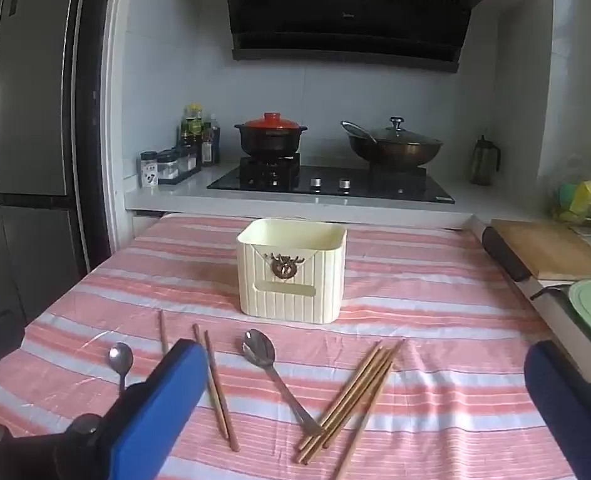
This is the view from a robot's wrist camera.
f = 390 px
The distance between the lens and the spot at <534, 468> is 11.5in.
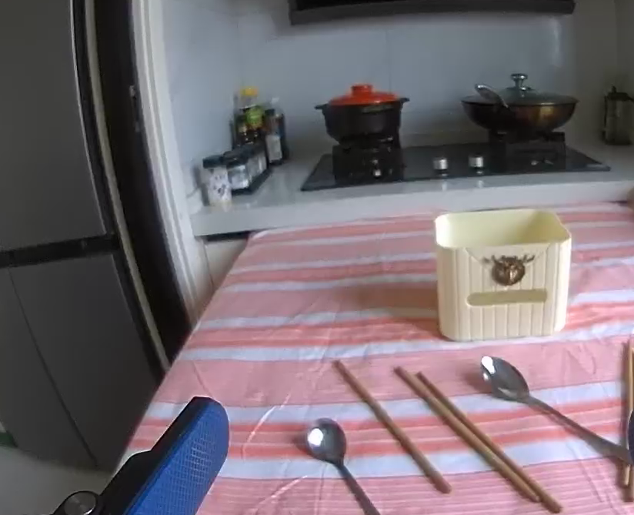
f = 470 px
The distance between the lens and the spot at <572, 401> is 16.3in.
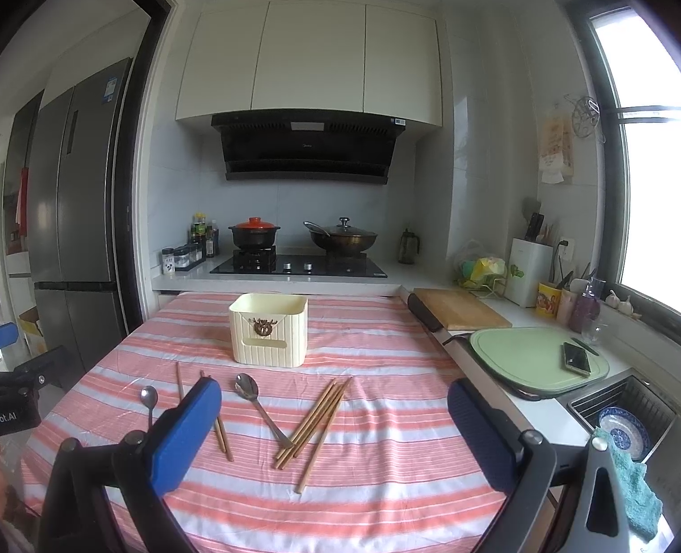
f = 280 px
The distance between the lens and the spot at <98, 273> is 33.5in.
